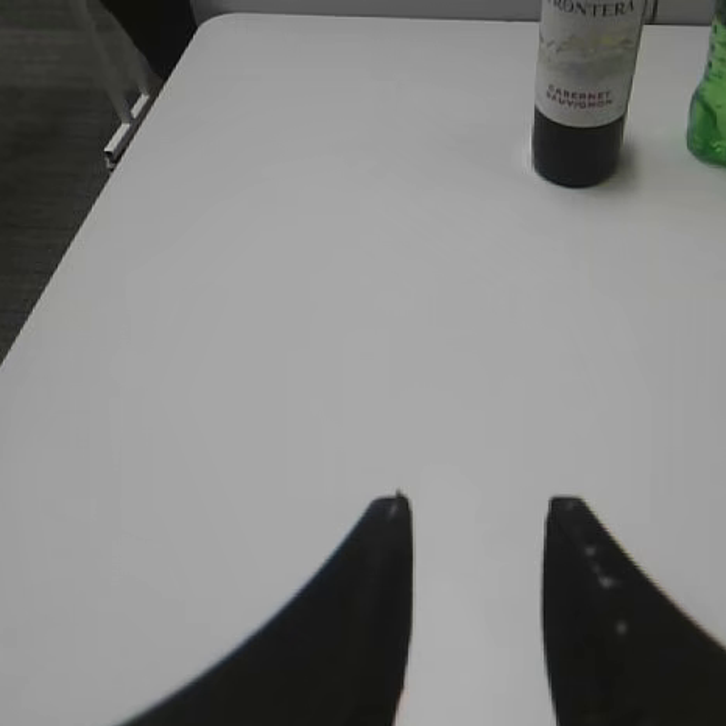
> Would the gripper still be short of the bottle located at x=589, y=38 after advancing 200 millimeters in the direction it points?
yep
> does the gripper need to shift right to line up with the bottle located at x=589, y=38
yep
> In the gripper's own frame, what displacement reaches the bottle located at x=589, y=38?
right 72 millimeters, up 88 millimeters, forward 403 millimeters
